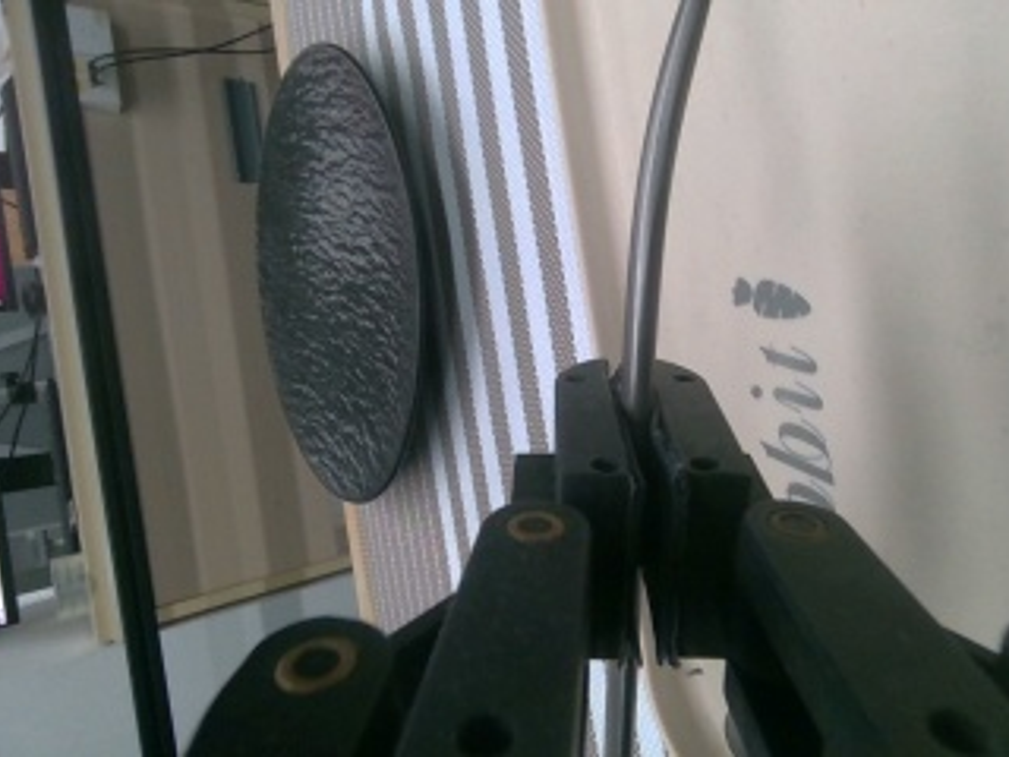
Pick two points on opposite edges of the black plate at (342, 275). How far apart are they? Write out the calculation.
True size ≈ 20.1 cm
Edge pixels: (340, 48), (340, 496)
Size in pixels = 496 - 48 = 448 px
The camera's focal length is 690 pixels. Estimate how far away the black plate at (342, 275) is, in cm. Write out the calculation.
Depth = focal length * true size / size in pixels = 690 * 20.1 / 448 = 31.0 cm
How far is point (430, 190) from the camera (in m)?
0.27
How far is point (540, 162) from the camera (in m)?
0.21
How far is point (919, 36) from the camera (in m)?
0.12
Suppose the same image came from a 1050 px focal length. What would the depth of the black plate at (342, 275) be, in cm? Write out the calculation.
Depth = focal length * true size / size in pixels = 1050 * 20.1 / 448 = 47.1 cm
